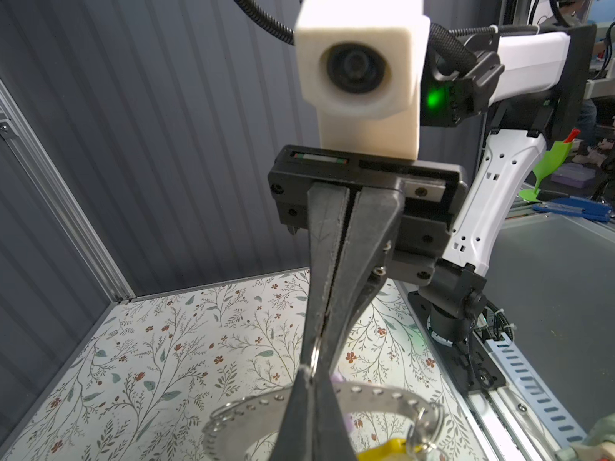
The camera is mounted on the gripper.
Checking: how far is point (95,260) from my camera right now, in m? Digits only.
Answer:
0.674
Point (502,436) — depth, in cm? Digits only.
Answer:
33.3
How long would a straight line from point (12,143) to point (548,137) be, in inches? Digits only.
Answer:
36.9
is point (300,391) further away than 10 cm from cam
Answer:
no
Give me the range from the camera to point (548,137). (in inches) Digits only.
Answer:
13.6
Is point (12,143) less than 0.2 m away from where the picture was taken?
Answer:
no
